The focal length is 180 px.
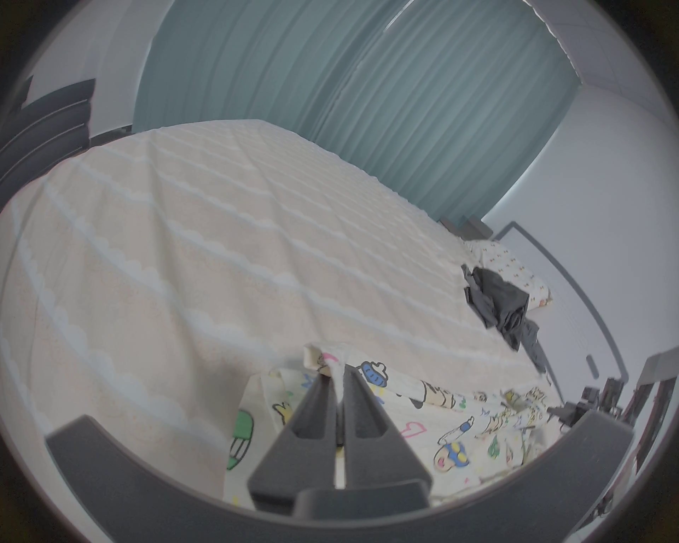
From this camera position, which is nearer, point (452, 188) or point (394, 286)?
point (394, 286)

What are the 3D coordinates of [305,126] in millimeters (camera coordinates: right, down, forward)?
(-227, -984, 1032)

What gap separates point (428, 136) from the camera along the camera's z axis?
1.058 metres

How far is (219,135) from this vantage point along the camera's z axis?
391 millimetres

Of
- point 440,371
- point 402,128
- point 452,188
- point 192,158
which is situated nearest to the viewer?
point 440,371

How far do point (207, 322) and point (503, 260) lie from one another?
1.552 m

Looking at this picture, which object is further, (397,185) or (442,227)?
(397,185)

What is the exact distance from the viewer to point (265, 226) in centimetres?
22.9

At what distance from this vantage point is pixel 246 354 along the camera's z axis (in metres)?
0.120

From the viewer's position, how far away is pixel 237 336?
4.94 inches

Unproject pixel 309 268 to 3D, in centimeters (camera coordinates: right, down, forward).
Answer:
(-3.5, -0.3, 22.1)

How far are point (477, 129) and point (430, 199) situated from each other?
708 mm

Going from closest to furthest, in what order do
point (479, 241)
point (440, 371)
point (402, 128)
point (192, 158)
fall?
1. point (440, 371)
2. point (192, 158)
3. point (402, 128)
4. point (479, 241)

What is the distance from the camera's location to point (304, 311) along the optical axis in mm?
173

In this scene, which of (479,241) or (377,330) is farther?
(479,241)

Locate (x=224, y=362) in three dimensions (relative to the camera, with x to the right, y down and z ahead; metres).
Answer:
(-0.080, 0.064, 0.109)

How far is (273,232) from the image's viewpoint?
0.230 meters

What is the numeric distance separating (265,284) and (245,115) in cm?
146.1

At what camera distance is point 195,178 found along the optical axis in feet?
0.727

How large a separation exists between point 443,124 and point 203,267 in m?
1.608

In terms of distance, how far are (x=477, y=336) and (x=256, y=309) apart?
43.6 cm

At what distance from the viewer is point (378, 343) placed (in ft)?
0.635

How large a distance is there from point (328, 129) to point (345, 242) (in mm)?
1182
